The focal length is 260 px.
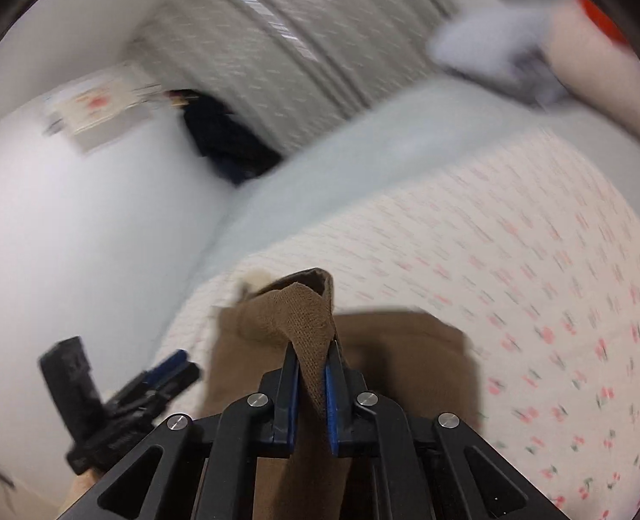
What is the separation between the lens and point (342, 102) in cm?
214.1

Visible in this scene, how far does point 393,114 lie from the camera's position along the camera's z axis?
1000 mm

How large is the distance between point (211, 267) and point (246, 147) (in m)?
1.826

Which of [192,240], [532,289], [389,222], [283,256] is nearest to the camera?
[532,289]

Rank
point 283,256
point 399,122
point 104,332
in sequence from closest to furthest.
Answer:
point 283,256, point 399,122, point 104,332

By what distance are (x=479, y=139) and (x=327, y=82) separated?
2.085 metres

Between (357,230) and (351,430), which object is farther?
(357,230)

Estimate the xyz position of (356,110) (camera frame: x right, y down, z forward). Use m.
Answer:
(0.339, -1.395, 2.175)

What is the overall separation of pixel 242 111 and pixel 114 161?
1339 millimetres

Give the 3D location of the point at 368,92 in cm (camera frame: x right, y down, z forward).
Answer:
(44.3, -153.0, 203.2)

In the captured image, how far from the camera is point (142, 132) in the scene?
192.0 centimetres

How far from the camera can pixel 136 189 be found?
5.716 feet

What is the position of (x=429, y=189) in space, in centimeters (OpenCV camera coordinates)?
(20.5, -13.6, 46.0)

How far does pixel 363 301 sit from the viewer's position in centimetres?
36.9

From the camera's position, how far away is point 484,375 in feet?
0.636

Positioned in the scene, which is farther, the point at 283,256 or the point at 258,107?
the point at 258,107

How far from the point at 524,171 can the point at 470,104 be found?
1.536 ft

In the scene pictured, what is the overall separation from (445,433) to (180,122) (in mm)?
3181

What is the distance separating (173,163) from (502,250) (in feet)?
8.696

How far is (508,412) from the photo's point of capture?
6.07 inches

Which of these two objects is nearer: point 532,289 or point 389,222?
point 532,289

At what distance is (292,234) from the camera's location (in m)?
0.702

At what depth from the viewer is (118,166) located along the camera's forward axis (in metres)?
1.645
